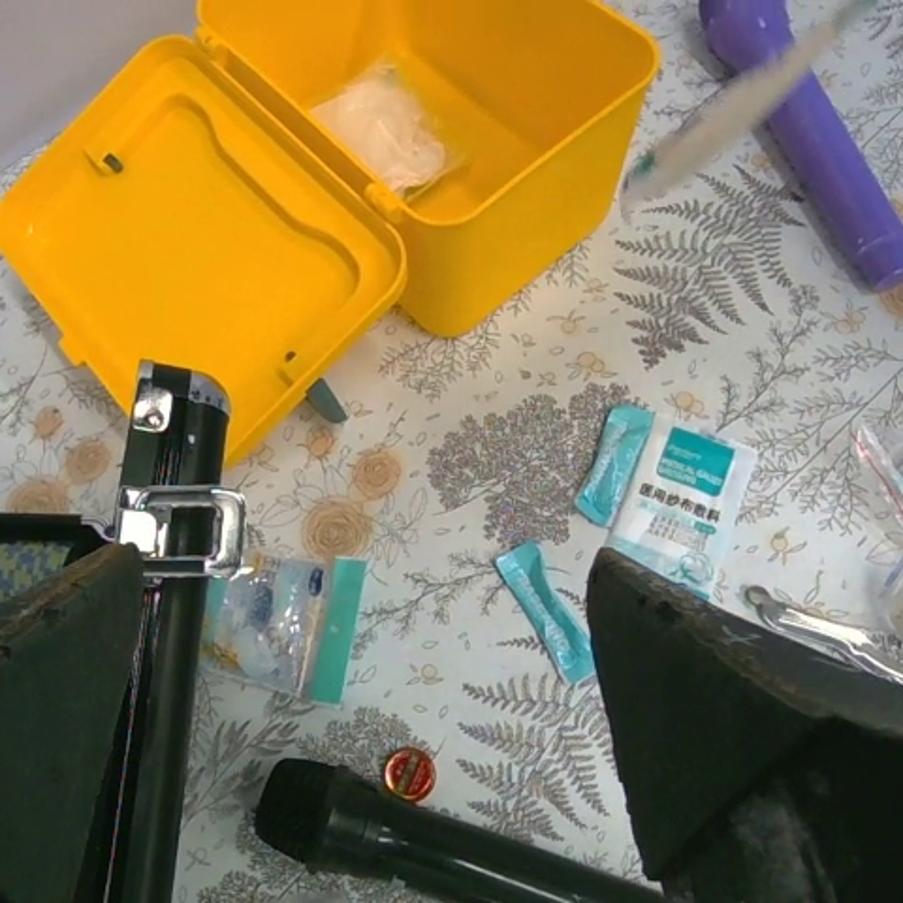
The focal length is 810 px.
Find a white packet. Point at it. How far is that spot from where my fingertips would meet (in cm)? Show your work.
Where the fingertips would meet: pixel (356, 562), depth ~ 14.9 cm
White packet: pixel (672, 527), depth ~ 43.7 cm
Forward = object depth - fingertip depth = 43.7 - 14.9 = 28.8 cm
Right of the fingertips ~ 16.6 cm
Down from the fingertips ~ 1.8 cm
Distance = sqrt(forward**2 + right**2 + down**2) = sqrt(28.8**2 + 16.6**2 + 1.8**2) = 33.3 cm
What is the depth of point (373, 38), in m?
0.552
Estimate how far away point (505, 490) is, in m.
0.457
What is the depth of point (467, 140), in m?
0.541
